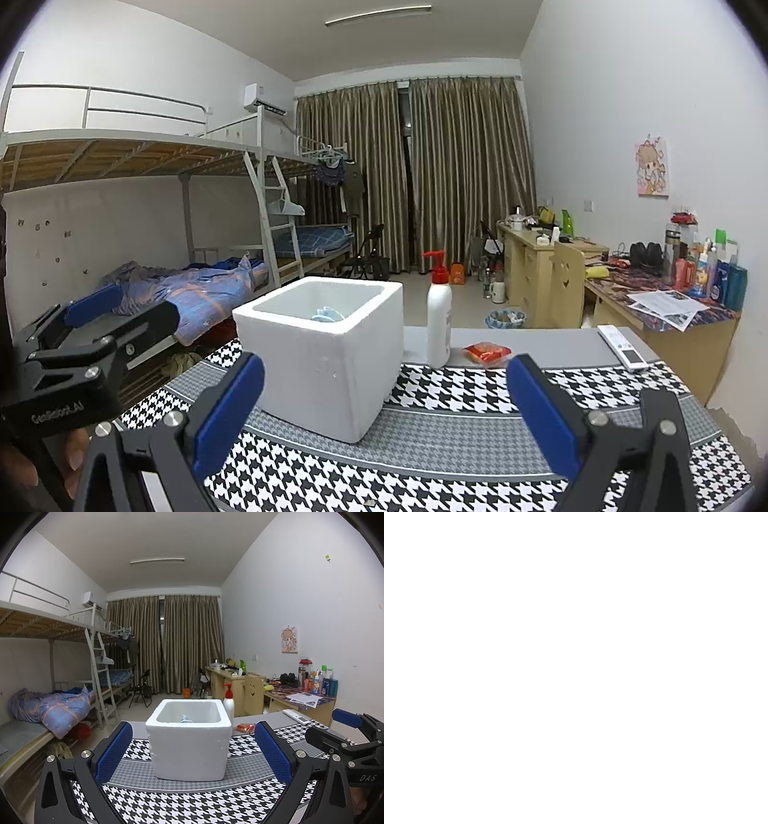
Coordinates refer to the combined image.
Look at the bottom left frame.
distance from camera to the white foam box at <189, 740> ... 0.26m
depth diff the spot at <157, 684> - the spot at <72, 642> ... 1.71m
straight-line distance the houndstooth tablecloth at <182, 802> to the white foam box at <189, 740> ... 0.15m
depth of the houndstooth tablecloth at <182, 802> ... 0.23m
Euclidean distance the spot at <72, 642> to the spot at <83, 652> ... 0.44m
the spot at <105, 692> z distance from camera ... 1.74m
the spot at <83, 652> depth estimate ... 2.58m
